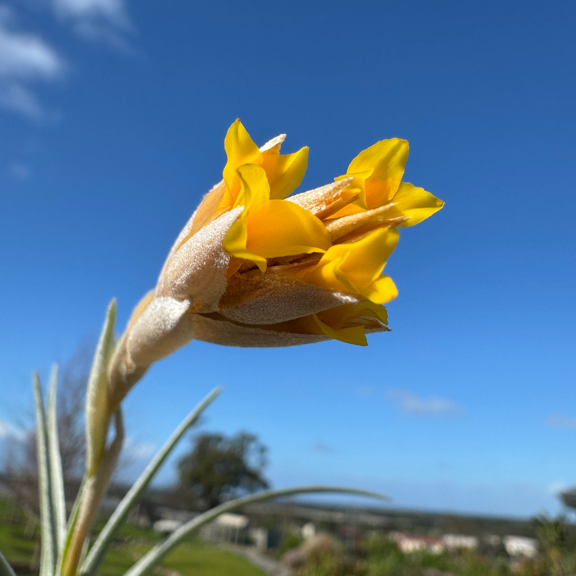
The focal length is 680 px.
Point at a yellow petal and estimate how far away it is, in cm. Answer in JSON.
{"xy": [270, 224], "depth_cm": 5.3}
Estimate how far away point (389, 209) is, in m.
0.054
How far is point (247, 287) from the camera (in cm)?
5.6
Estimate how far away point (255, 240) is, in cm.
5.4
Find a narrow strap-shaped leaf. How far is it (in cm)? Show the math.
Location: (56, 464)
Edges: (53, 365), (60, 550)
Span in the image = sqrt((60 - 53)**2 + (550 - 365)**2) = 185 px
True span ~ 2.2 cm
Depth = focal length * true span / span in the image = 680 * 2.2 / 185 = 8.1 cm
